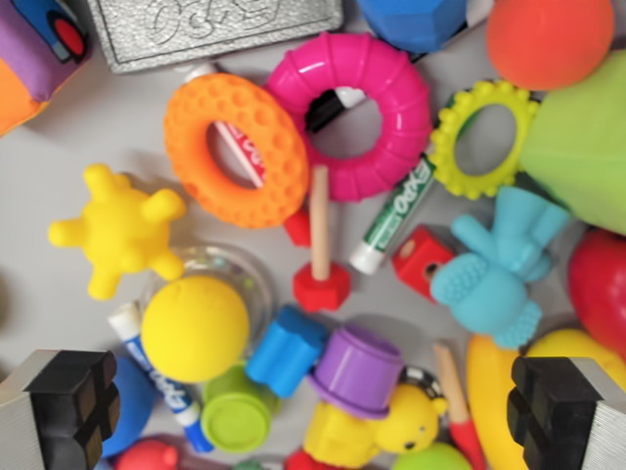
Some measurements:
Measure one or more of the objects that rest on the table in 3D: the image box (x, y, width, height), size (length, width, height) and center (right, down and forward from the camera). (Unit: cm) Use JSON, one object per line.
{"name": "yellow spiky toy", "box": [49, 164, 136, 136], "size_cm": [7.2, 5.9, 5.9], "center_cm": [-10.4, -0.4, 28.7]}
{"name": "yellow spiky toy", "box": [429, 80, 110, 120], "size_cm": [6.5, 5.7, 2.8], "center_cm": [9.5, -5.4, 28.4]}
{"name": "blue plastic block", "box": [246, 306, 84, 93], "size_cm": [4.5, 3.6, 3.5], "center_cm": [-1.7, 7.3, 32.3]}

